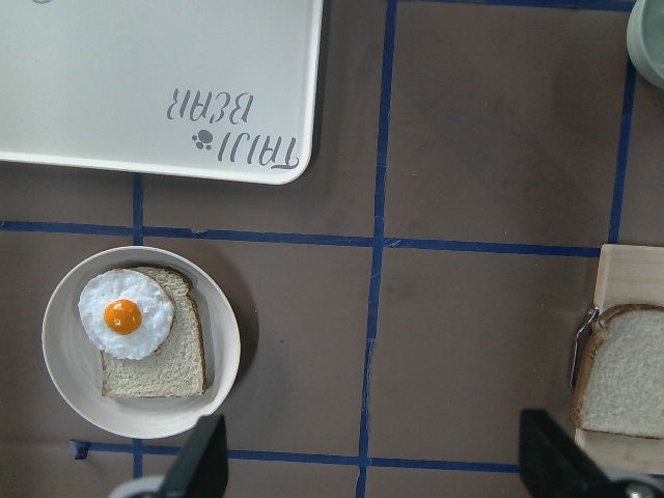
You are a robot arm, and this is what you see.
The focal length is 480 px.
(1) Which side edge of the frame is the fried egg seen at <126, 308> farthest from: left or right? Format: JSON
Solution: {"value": "right"}
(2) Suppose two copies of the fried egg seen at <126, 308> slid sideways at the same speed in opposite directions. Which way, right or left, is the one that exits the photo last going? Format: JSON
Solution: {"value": "right"}
